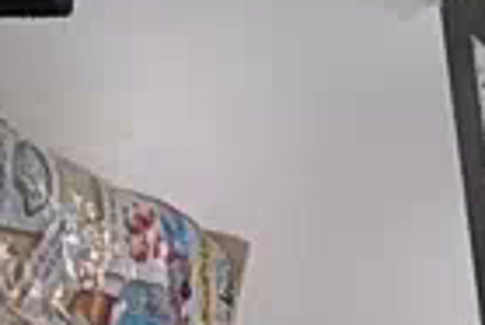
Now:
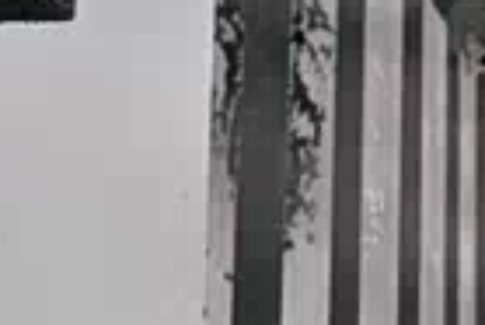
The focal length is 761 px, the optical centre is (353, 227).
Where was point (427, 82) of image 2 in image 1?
out of view
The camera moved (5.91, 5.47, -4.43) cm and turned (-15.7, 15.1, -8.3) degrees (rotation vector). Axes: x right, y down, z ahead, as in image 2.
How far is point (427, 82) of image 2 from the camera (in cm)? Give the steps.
In image 1: out of view, so can't triangulate
Depth by eye ≈ 430.4 cm
